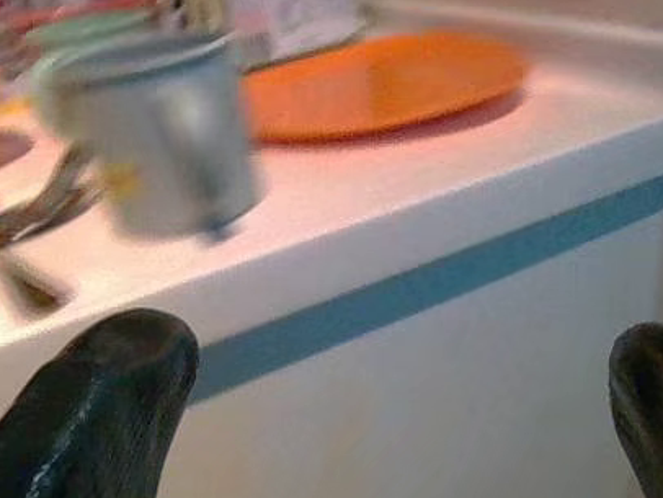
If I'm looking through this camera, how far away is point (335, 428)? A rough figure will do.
14in.
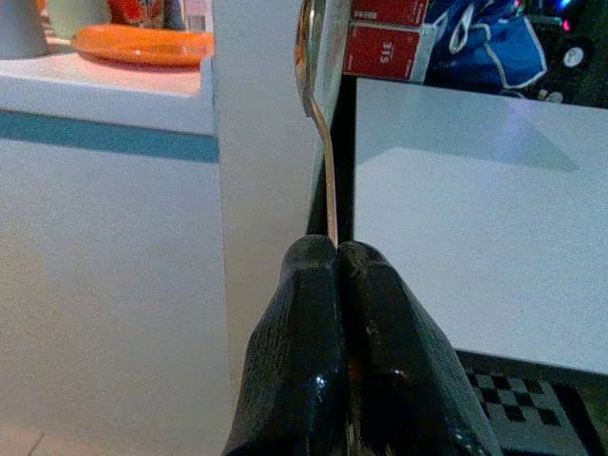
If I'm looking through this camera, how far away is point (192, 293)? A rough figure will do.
19in.
